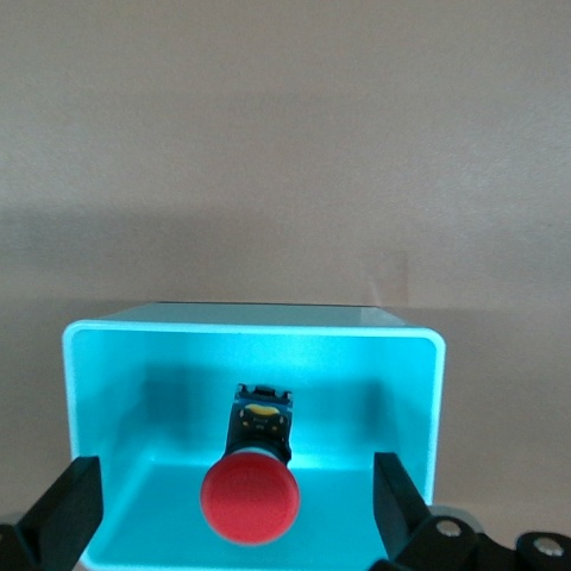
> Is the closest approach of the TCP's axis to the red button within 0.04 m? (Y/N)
Y
